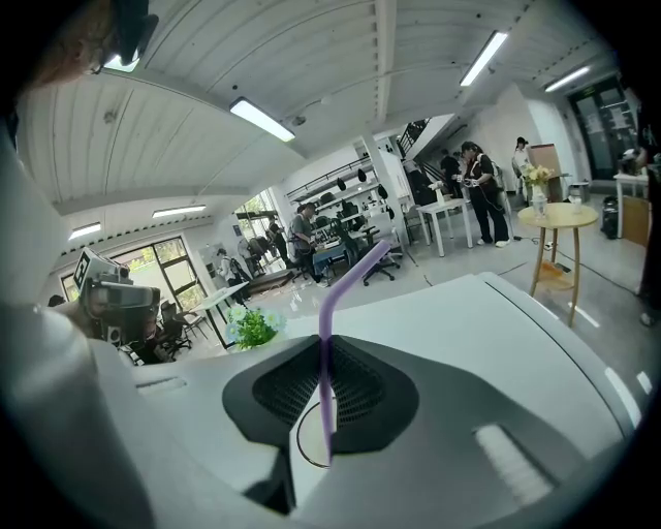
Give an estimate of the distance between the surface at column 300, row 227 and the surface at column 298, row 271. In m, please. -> 2.10
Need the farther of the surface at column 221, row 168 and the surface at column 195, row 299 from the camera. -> surface at column 195, row 299
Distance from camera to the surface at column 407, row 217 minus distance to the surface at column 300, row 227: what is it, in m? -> 0.50
